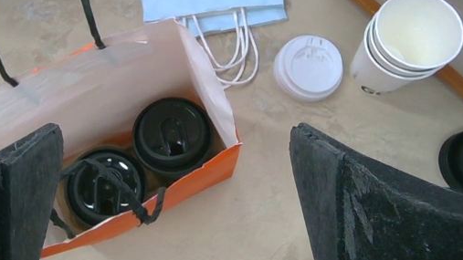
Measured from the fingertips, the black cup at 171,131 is 0.28 m away.
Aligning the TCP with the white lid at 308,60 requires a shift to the right.
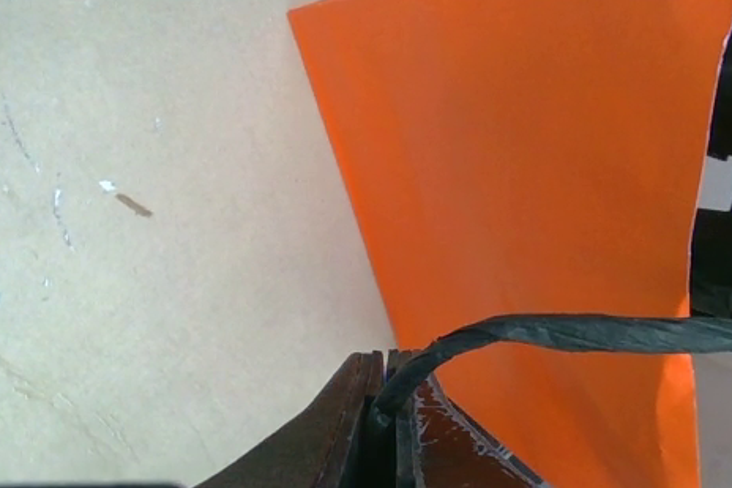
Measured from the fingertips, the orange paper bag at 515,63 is 0.08 m away.
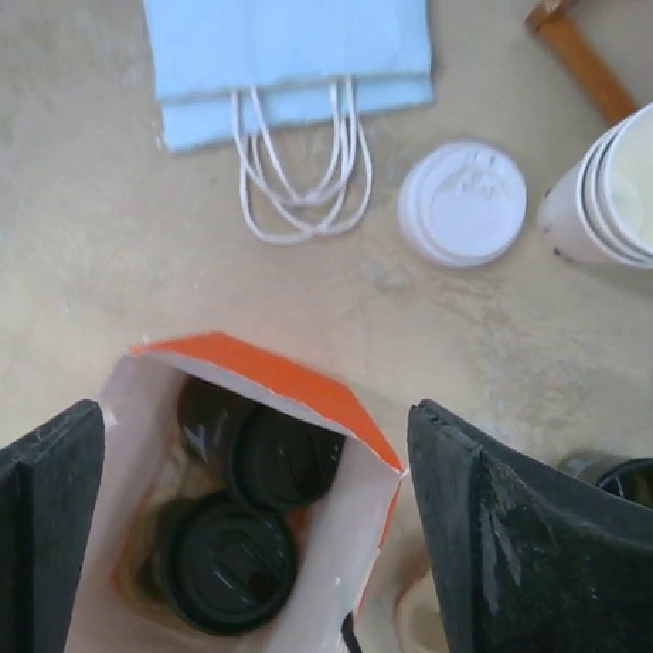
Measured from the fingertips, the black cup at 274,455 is 0.22 m away.
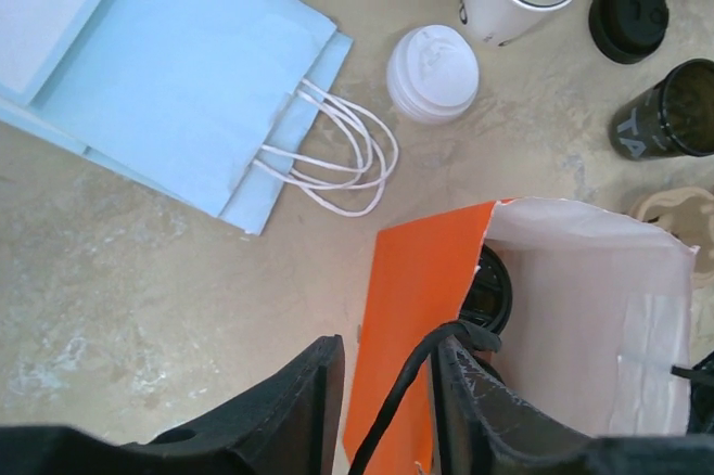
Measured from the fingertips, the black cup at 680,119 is 0.41 m away.
